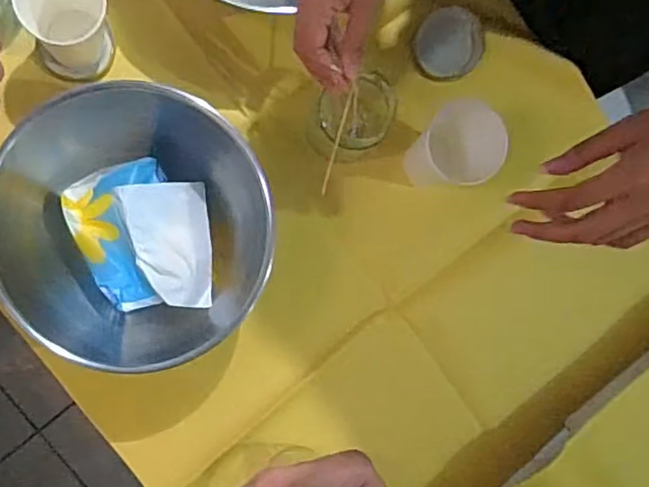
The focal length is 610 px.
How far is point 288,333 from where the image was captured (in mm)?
607

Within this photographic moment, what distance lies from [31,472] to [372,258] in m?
0.945

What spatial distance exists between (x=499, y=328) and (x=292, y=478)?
0.435 meters

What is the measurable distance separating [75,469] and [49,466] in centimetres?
5.3

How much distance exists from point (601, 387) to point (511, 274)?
5.88 inches

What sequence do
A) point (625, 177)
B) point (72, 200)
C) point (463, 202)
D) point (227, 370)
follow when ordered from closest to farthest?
point (625, 177) < point (72, 200) < point (227, 370) < point (463, 202)

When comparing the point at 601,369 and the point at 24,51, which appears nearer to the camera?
the point at 24,51

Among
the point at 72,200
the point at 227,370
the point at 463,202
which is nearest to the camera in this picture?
the point at 72,200

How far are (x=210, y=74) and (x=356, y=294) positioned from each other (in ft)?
0.853

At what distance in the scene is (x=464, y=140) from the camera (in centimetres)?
61.6

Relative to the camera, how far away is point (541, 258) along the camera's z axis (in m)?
0.661

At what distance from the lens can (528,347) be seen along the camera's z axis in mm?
659

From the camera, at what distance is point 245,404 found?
587 mm

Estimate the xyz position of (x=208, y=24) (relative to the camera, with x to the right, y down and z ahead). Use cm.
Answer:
(-11.5, -20.9, 60.5)

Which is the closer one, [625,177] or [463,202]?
[625,177]

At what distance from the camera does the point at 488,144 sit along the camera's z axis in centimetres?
59.5

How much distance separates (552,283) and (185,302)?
383mm

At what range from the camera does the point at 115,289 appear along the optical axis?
52.4 cm

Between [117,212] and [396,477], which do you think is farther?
[396,477]

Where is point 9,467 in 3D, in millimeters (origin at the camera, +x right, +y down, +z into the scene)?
(-639, 453, 1123)

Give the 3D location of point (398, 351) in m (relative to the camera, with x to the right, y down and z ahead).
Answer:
(0.075, 0.112, 0.627)

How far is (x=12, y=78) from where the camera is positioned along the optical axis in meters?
0.554

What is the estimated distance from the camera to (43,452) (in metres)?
1.157
